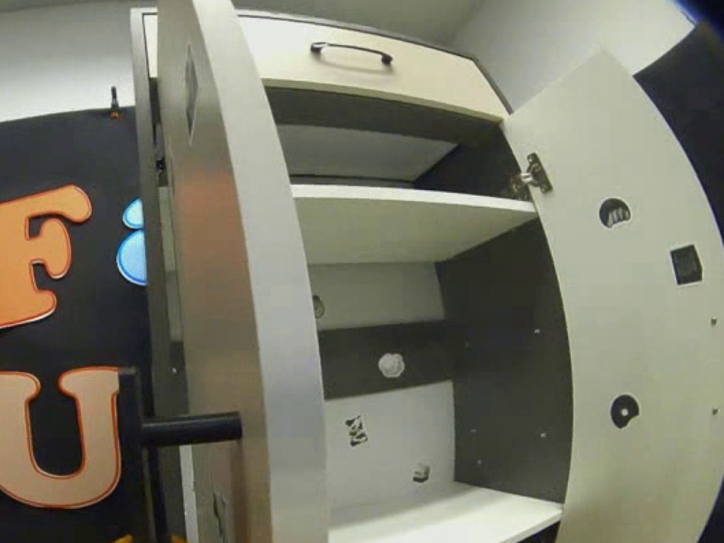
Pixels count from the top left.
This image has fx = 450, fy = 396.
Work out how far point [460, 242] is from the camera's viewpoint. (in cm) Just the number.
69.8

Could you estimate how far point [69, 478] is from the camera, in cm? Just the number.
58.4

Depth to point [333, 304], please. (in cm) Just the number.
73.2

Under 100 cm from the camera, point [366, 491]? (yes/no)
Yes

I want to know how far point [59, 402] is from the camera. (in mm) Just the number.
607

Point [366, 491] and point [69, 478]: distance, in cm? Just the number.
56.0

